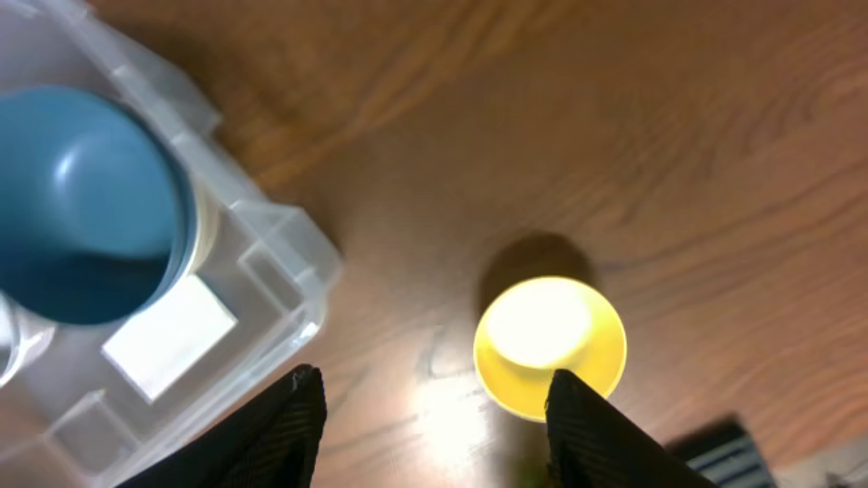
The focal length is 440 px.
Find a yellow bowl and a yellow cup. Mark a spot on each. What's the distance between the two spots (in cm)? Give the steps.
Yellow bowl: pixel (517, 384), depth: about 38.1 cm
Yellow cup: pixel (549, 330), depth: about 38.8 cm
Difference across the image: about 5.5 cm
Depth difference = 38.8 - 38.1 = 0.7 cm
Distance = sqrt(difference across the image^2 + depth difference^2) = sqrt(5.5^2 + 0.7^2) = 5.5 cm
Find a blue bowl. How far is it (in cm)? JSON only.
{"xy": [98, 212], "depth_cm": 35.9}
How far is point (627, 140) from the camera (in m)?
0.364
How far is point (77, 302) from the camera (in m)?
0.333
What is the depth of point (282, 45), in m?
0.372
